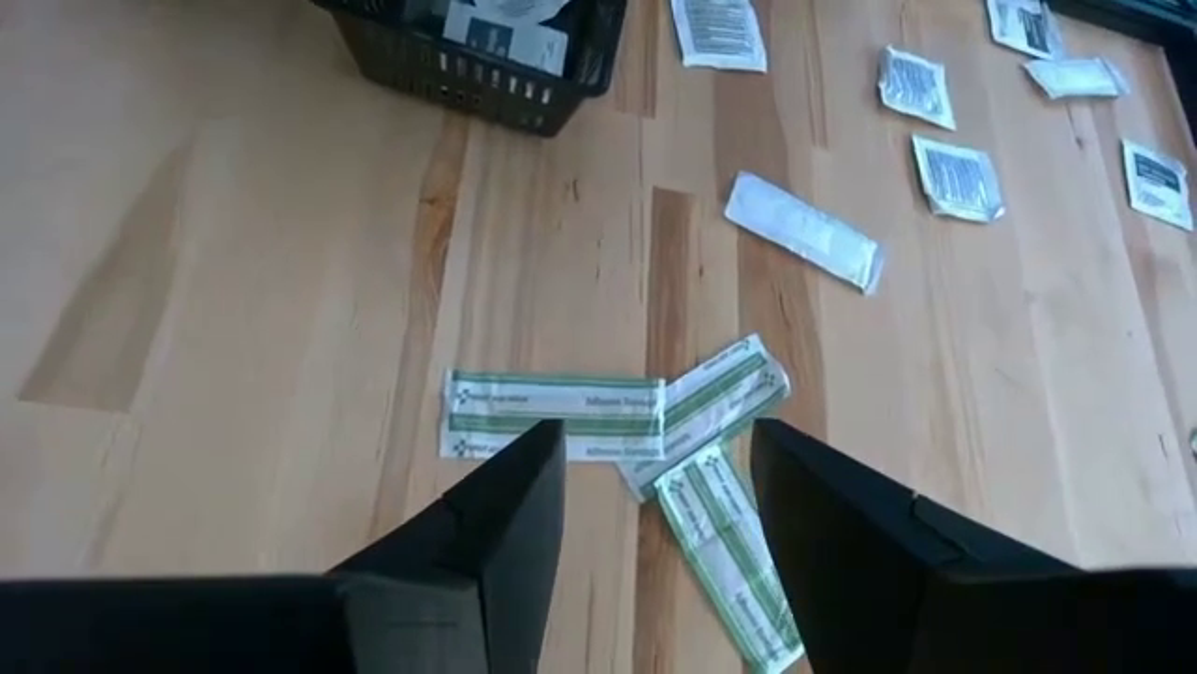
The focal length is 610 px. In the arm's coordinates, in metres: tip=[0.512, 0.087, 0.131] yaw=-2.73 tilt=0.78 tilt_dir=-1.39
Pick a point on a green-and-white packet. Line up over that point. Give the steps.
Green-and-white packet: at (737, 384)
Going straight down, the gripper lands at: (558, 518)
Offset right in the image ≈ 0.077 m
Offset up in the image ≈ 0.060 m
Image right, in the arm's axes = (cos(yaw), sin(yaw)) = (cos(-2.73), sin(-2.73)) = (-0.916, -0.400)
Image up, in the arm's axes = (-sin(yaw), cos(yaw)) = (0.400, -0.916)
Move = offset right × image right + offset up × image up = 0.077 × (-0.916, -0.400) + 0.060 × (0.400, -0.916) = (-0.047, -0.086) m
Target = tip + move = (0.512, 0.087) + (-0.047, -0.086) = (0.465, 0.001) m
Length of the move = √((-0.047)² + (-0.086)²) = 0.098 m
Lined up to begin with (within 0.02 m)? 0.098 ≥ 0.02, so no
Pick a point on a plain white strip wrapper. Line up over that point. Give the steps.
Plain white strip wrapper: at (767, 208)
Going straight down, the gripper lands at: (558, 518)
Offset right in the image ≈ 0.100 m
Offset up in the image ≈ 0.153 m
Image right, in the arm's axes = (cos(yaw), sin(yaw)) = (cos(-2.73), sin(-2.73)) = (-0.916, -0.400)
Image up, in the arm's axes = (-sin(yaw), cos(yaw)) = (0.400, -0.916)
Move = offset right × image right + offset up × image up = 0.100 × (-0.916, -0.400) + 0.153 × (0.400, -0.916) = (-0.030, -0.180) m
Target = tip + move = (0.512, 0.087) + (-0.030, -0.180) = (0.482, -0.093) m
Length of the move = √((-0.030)² + (-0.180)²) = 0.182 m
Lined up to begin with (within 0.02 m)? 0.182 ≥ 0.02, so no
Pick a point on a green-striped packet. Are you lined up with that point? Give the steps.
Green-striped packet: at (608, 409)
Going straight down, the gripper lands at: (558, 518)
Offset right in the image ≈ 0.019 m
Offset up in the image ≈ 0.044 m
Image right, in the arm's axes = (cos(yaw), sin(yaw)) = (cos(-2.73), sin(-2.73)) = (-0.916, -0.400)
Image up, in the arm's axes = (-sin(yaw), cos(yaw)) = (0.400, -0.916)
Move = offset right × image right + offset up × image up = 0.019 × (-0.916, -0.400) + 0.044 × (0.400, -0.916) = (0.000, -0.048) m
Target = tip + move = (0.512, 0.087) + (0.000, -0.048) = (0.512, 0.039) m
Length of the move = √(0.000² + (-0.048)²) = 0.048 m
Lined up (within 0.02 m)? 0.048 ≥ 0.02, so no
